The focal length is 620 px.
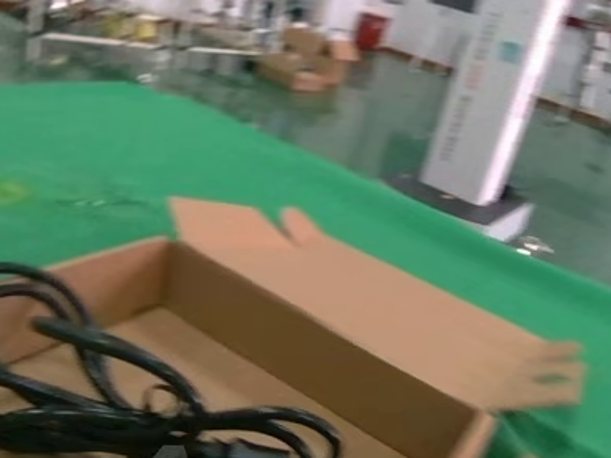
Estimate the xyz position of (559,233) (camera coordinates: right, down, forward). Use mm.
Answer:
(1342, 26, 3163)

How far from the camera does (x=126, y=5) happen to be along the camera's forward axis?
175.71 inches

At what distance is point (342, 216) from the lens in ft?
2.263

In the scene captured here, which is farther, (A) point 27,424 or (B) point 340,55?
(B) point 340,55

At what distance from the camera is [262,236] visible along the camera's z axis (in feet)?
1.797

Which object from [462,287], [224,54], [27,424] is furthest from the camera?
[224,54]

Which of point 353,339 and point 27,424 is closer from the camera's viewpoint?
point 27,424

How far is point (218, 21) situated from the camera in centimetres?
509.3

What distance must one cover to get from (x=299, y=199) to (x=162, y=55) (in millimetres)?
4444

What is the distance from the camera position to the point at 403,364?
363 mm

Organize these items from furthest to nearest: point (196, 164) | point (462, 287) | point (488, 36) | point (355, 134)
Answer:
point (355, 134)
point (488, 36)
point (196, 164)
point (462, 287)

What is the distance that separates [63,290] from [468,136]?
2225 millimetres

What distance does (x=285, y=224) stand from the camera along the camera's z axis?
60.5 cm

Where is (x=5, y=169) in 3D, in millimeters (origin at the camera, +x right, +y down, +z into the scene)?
(-280, -57, 597)

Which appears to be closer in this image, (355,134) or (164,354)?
(164,354)

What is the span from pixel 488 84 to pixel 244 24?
3.342 meters

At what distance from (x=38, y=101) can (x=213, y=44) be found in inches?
177.81

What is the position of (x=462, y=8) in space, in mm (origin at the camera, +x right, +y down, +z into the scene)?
(1494, -2107, 5716)

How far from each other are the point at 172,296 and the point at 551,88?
5.477 m

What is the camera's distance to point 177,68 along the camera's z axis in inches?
181.33

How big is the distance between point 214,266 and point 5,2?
491.5 centimetres

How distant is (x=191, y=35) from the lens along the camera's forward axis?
5012mm

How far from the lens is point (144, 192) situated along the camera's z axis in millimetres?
623
